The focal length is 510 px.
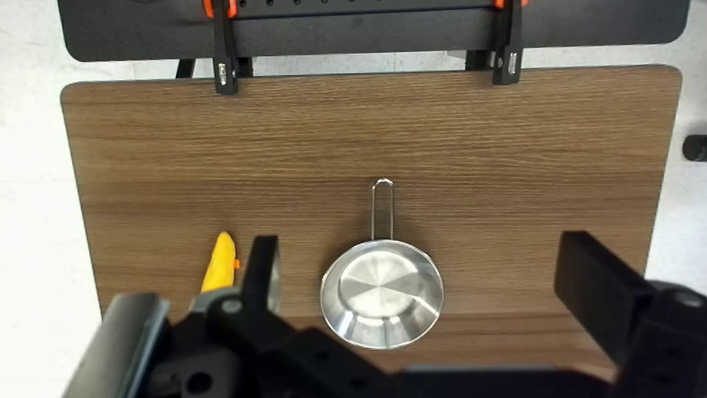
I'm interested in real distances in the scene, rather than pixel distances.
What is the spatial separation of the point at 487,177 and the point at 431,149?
0.229 feet

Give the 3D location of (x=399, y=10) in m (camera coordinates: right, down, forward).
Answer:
(0.043, -0.178, 0.487)

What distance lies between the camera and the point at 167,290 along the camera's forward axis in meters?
0.590

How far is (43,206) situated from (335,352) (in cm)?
142.5

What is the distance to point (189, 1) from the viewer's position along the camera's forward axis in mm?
480

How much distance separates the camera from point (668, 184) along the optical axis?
1295mm

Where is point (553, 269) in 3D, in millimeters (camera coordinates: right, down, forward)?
(227, 81, 599)

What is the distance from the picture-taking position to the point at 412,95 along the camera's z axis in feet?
1.693

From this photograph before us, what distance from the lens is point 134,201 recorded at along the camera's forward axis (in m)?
0.551

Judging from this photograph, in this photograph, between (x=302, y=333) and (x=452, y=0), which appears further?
(x=452, y=0)

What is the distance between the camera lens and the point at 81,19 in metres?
0.483

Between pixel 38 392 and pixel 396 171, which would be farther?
pixel 38 392

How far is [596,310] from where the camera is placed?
143 mm

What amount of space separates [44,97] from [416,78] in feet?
3.420

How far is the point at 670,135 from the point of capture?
54.5 cm

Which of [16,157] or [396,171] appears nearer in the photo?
[396,171]

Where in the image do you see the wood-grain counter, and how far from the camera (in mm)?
(445, 129), 531 mm

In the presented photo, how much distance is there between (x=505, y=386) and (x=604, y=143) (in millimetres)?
516
